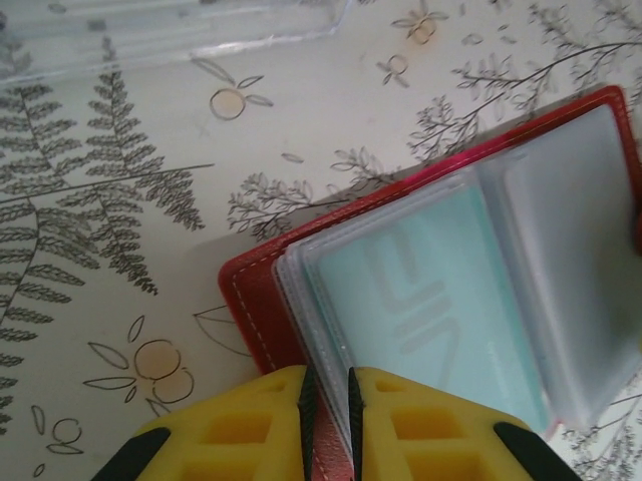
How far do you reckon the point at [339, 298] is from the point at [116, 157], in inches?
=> 2.5
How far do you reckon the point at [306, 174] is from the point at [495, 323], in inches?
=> 2.8
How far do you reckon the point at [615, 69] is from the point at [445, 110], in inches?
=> 3.2
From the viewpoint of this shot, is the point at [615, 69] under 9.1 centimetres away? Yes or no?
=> no
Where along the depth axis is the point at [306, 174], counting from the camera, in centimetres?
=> 10.7
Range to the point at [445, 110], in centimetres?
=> 12.2
